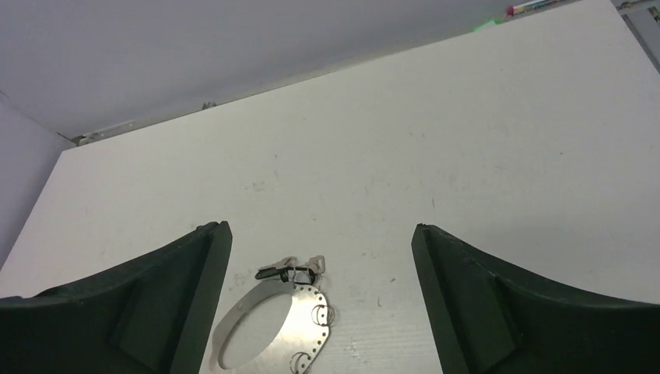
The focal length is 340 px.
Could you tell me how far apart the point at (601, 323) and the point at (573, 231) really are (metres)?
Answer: roughly 0.343 metres
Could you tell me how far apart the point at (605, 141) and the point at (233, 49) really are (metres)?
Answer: roughly 0.564 metres
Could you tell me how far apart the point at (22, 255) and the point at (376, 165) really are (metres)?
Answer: roughly 0.724 metres
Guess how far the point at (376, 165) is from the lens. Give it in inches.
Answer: roughly 17.9 inches
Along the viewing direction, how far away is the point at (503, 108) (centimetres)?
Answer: roughly 42.5 centimetres
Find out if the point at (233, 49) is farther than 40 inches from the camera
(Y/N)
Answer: N
